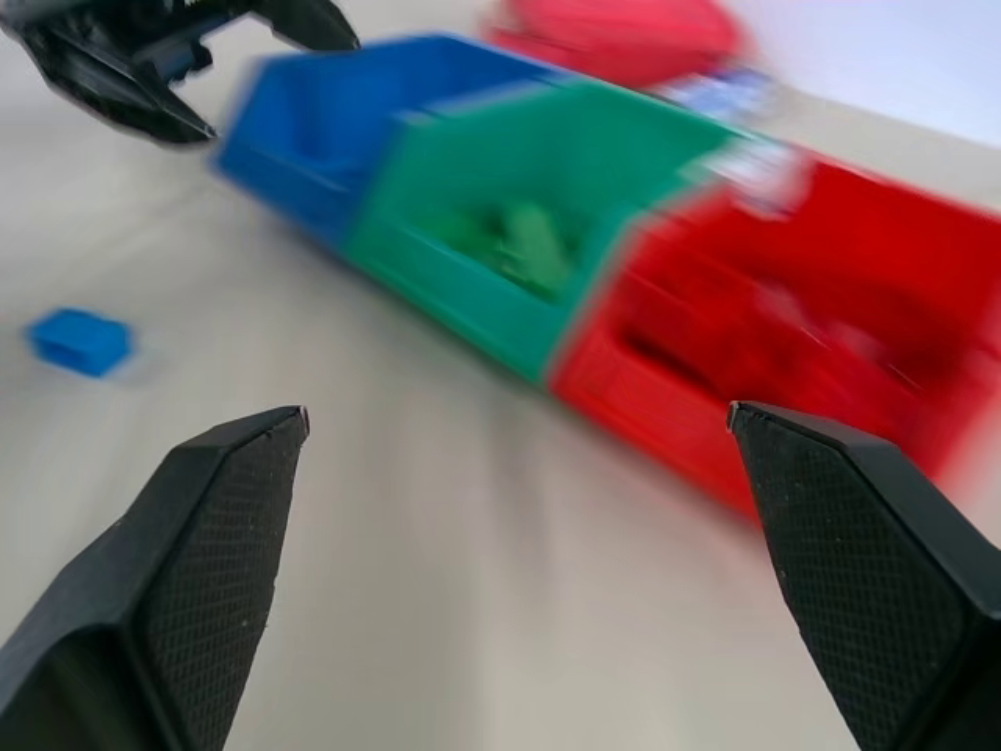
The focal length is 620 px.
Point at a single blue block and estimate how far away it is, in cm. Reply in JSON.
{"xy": [77, 338], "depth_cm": 24.8}
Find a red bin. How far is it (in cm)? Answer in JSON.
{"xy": [815, 335], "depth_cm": 22.1}
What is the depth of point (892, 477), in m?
0.069
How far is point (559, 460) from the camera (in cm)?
23.5
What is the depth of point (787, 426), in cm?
8.7
